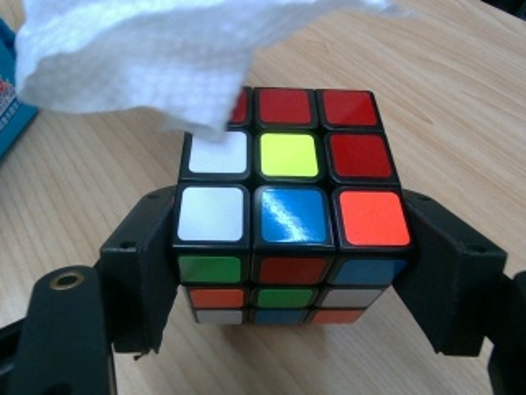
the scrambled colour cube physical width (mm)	50
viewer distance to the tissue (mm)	78
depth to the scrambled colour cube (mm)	80
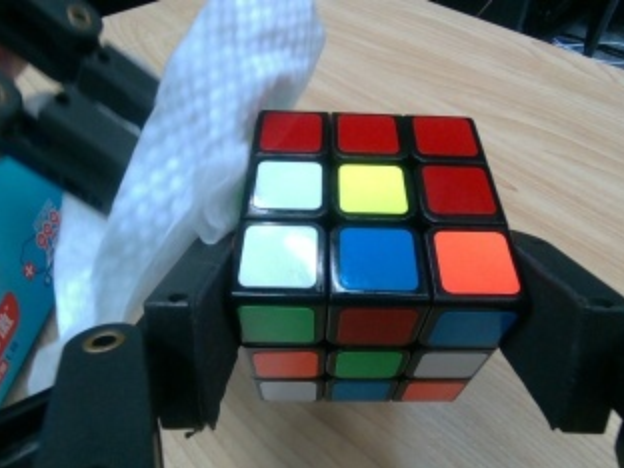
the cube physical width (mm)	49
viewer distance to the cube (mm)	76
